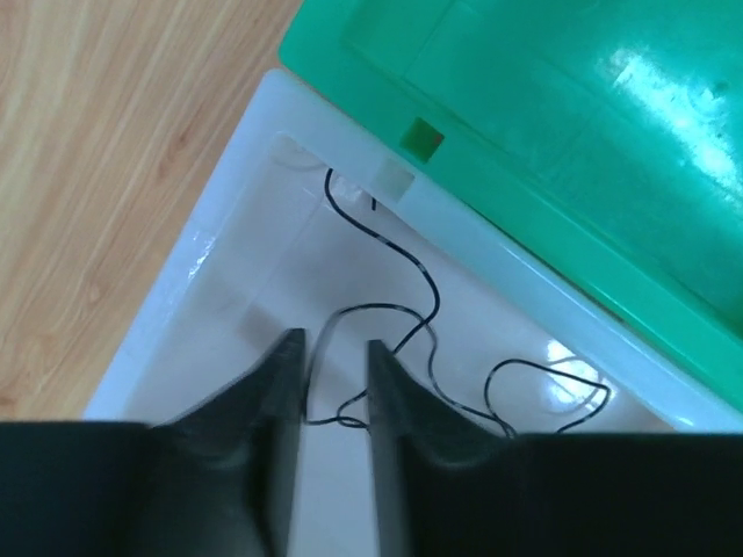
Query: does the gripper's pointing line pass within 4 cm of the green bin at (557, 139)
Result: no
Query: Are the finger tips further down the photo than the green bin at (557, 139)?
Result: yes
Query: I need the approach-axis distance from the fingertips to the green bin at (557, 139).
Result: 5.7 cm
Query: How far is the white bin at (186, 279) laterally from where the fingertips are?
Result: left 3.7 cm
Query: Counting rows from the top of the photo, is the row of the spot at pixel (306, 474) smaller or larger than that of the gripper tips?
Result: larger
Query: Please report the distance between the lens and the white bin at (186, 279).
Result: 12.3 cm
